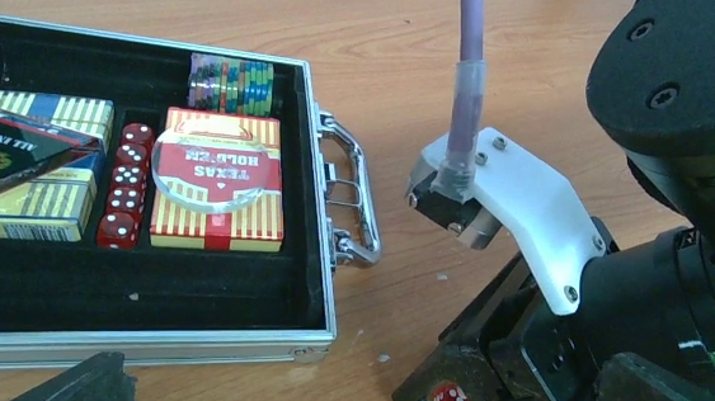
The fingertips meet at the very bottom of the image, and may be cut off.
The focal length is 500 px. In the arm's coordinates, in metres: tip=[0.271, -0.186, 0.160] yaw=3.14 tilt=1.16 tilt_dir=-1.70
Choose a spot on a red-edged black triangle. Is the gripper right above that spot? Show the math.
Red-edged black triangle: pixel (9, 152)
Spot straight below the gripper: below the image
Gap right in the image ~ -0.147 m
Gap up in the image ~ 0.139 m
Image right, in the arm's axes = (cos(yaw), sin(yaw)) = (cos(3.14), sin(3.14)) = (-1.000, 0.002)
Image up, in the arm's axes = (-sin(yaw), cos(yaw)) = (-0.002, -1.000)
Move = gap right * image right + gap up * image up = -0.147 * (-1.000, 0.002) + 0.139 * (-0.002, -1.000) = (0.147, -0.139) m
New position = tip + move = (0.271, -0.186) + (0.147, -0.139) = (0.418, -0.325) m
Distance to move = sqrt(0.147**2 + (-0.139)**2) = 0.202 m
Lined up (within 0.02 m)? 0.202 >= 0.02, so no
